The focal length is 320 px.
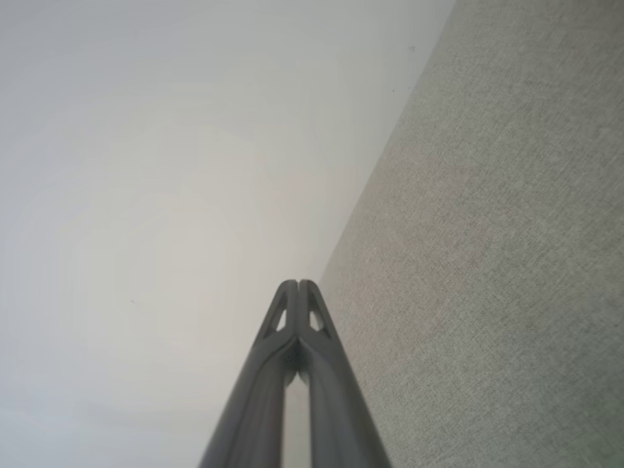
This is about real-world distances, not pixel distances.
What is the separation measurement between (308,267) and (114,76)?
1.586 ft

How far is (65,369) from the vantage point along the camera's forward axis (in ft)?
2.44

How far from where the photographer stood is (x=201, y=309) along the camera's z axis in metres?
0.72

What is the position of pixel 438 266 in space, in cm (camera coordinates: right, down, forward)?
(8.5, 2.2, 22.3)

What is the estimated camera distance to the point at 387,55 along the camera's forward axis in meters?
0.52

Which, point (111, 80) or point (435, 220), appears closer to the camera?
point (435, 220)

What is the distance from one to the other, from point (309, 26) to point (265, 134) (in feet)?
0.58

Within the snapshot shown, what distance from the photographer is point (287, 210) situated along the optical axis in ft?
2.08

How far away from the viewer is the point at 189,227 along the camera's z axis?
617mm

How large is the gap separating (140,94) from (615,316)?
0.59 m

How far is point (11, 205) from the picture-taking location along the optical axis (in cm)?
52.8

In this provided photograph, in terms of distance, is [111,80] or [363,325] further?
[111,80]

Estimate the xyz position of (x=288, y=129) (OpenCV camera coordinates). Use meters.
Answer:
(-0.041, -0.182, 0.557)

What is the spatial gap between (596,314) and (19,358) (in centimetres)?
98.6

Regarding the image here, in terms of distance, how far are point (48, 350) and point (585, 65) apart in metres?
0.99

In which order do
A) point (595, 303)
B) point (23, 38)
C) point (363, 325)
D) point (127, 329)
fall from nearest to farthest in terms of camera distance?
point (595, 303) → point (363, 325) → point (23, 38) → point (127, 329)

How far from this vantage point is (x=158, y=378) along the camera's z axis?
2.640ft

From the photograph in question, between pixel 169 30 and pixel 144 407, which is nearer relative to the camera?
pixel 169 30

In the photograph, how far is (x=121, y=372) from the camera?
77.4 centimetres

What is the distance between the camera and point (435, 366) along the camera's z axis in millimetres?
203

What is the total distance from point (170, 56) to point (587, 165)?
52.8 cm

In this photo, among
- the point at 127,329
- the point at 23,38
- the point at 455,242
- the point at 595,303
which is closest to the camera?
the point at 595,303

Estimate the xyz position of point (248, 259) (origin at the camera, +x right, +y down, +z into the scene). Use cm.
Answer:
(-13.2, 5.4, 66.7)
